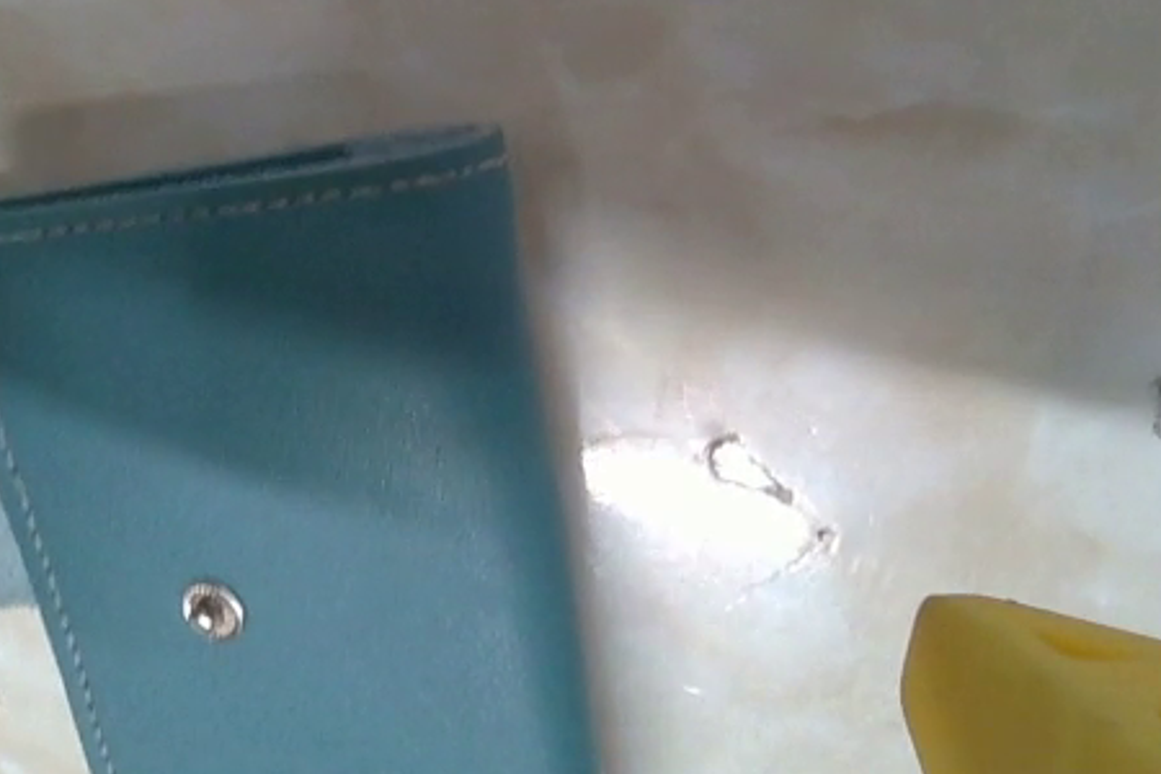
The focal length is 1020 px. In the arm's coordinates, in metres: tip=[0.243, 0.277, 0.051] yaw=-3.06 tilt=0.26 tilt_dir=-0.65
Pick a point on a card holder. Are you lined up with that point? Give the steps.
Card holder: pixel (308, 486)
Spot straight below the gripper: (481, 517)
Error right in the image ≈ -0.020 m
Error up in the image ≈ 0.003 m
Image right, in the arm's axes = (cos(yaw), sin(yaw)) = (cos(-3.06), sin(-3.06)) = (-0.997, -0.082)
Image up, in the arm's axes = (-sin(yaw), cos(yaw)) = (0.082, -0.997)
Move = error right × image right + error up × image up = -0.020 × (-0.997, -0.082) + 0.003 × (0.082, -0.997) = (0.020, -0.001) m
New position = tip + move = (0.243, 0.277) + (0.020, -0.001) = (0.263, 0.276) m
Length of the move = √(0.020² + (-0.001)²) = 0.02002 m
Lined up (within 0.02 m)? 0.02002 ≥ 0.02, so no
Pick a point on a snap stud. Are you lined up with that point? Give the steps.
Snap stud: pixel (210, 607)
Spot straight below the gripper: (481, 517)
Error right in the image ≈ -0.034 m
Error up in the image ≈ -0.015 m
Image right, in the arm's axes = (cos(yaw), sin(yaw)) = (cos(-3.06), sin(-3.06)) = (-0.997, -0.082)
Image up, in the arm's axes = (-sin(yaw), cos(yaw)) = (0.082, -0.997)
Move = error right × image right + error up × image up = -0.034 × (-0.997, -0.082) + (-0.015) × (0.082, -0.997) = (0.033, 0.018) m
New position = tip + move = (0.243, 0.277) + (0.033, 0.018) = (0.276, 0.295) m
Length of the move = √(0.033² + 0.018²) = 0.038 m
Lined up (within 0.02 m)? 0.038 ≥ 0.02, so no
